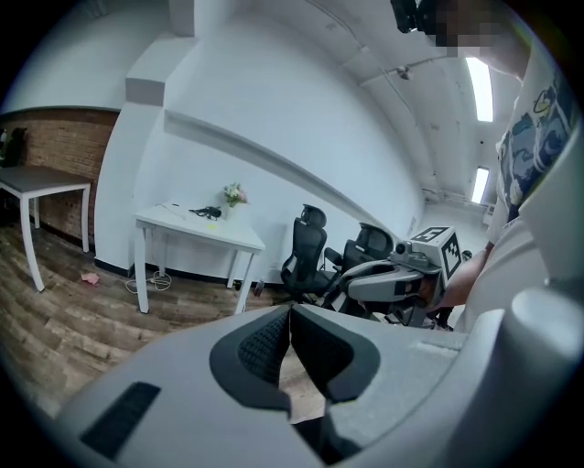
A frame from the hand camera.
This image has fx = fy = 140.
What's the length of the vector from point column 209, row 280 to point column 299, row 252 (m)? No need to be exact. Just the number.
1.1
Which would the camera see as farther away: point column 299, row 252 or point column 408, row 251?
point column 299, row 252
What depth does the camera see point column 343, row 227 at (m)? No need to be exact. Just the number.
2.2
What's the distance from my viewpoint to point column 275, row 311 (m)? No need to be exact. Just the number.
0.1
What's the straight distance from point column 327, row 228 over to point column 343, row 227 (m)? No need to be exact. Just the number.
0.4
